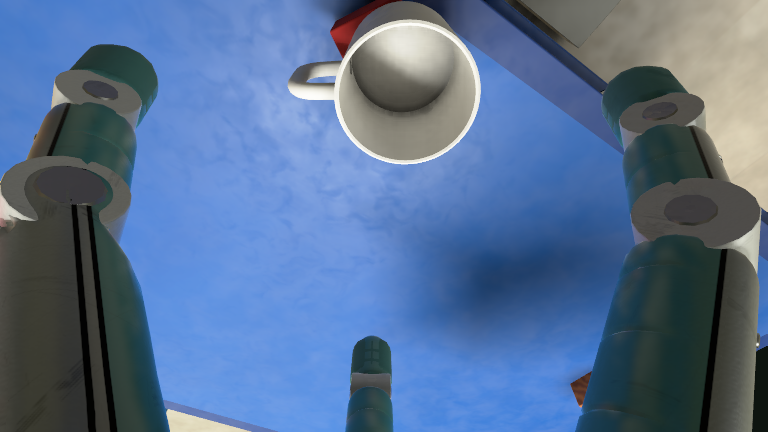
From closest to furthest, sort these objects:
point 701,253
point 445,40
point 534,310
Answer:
point 701,253 < point 445,40 < point 534,310

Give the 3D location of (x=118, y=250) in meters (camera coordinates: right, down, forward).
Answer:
(-0.044, 0.006, 0.064)

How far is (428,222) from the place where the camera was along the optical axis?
0.47 metres

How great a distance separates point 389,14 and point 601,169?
303 millimetres

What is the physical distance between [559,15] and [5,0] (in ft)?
3.23

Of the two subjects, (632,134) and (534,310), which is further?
(534,310)

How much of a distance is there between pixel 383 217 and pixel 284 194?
0.12m

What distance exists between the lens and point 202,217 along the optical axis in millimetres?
464

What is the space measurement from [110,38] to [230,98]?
10.9 centimetres

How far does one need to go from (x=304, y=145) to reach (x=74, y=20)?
0.724 feet

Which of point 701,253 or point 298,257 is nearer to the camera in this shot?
point 701,253

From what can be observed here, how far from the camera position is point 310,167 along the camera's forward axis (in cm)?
42.3

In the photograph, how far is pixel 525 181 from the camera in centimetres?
43.1

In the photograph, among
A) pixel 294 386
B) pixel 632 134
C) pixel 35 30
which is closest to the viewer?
pixel 632 134

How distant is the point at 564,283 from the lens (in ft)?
1.73

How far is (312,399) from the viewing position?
709 millimetres

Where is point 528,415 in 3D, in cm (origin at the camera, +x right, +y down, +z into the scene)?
(27.5, 38.0, 73.8)

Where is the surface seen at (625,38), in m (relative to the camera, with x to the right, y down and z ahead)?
(0.640, -0.470, 1.028)

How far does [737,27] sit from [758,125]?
34.1 centimetres

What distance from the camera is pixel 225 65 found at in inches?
14.15

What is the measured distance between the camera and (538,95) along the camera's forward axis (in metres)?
0.37

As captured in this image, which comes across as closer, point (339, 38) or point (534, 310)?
point (339, 38)

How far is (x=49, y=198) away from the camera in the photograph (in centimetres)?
6.2
